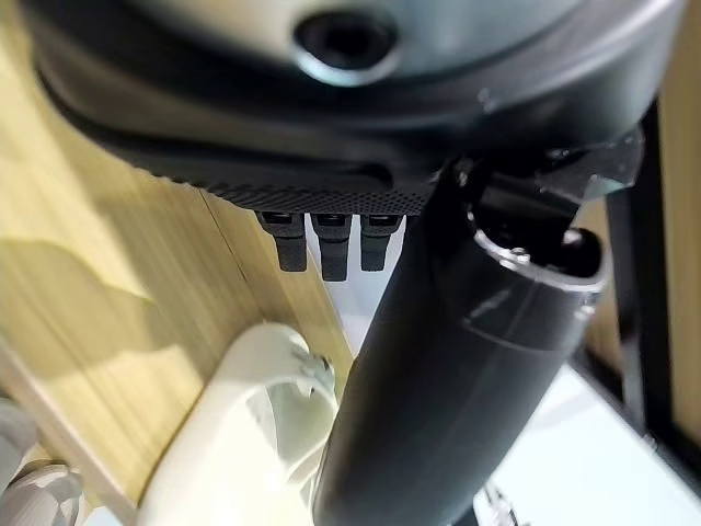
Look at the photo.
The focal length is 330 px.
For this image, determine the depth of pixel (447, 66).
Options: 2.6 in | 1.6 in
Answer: 1.6 in
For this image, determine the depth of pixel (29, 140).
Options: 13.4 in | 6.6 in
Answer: 6.6 in
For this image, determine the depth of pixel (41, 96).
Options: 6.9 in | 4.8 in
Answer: 6.9 in
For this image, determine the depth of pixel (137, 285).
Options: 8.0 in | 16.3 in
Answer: 8.0 in
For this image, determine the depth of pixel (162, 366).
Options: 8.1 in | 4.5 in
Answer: 8.1 in
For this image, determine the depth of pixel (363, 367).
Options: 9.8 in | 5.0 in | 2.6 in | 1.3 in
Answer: 2.6 in
